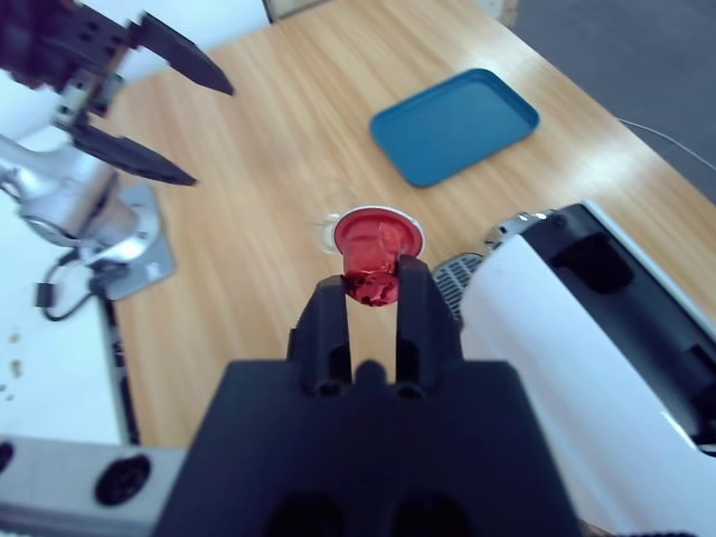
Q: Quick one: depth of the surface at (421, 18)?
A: Around 64.2 cm.
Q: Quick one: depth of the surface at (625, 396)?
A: Around 17.6 cm.
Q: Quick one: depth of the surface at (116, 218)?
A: Around 44.3 cm.
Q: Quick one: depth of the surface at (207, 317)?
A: Around 44.8 cm.
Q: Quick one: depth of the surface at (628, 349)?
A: Around 17.8 cm.
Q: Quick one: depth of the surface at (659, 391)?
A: Around 16.9 cm.
